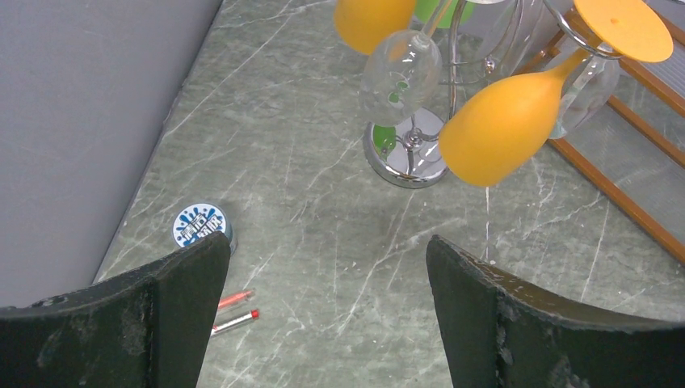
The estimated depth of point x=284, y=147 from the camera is 0.532 meters.
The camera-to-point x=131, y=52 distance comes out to 0.432 meters.
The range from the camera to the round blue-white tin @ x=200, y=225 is 0.400 meters.
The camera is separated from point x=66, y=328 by 0.061 meters.
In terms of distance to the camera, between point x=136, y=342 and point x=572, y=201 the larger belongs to point x=572, y=201.
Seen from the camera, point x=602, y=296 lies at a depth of 0.511 meters.
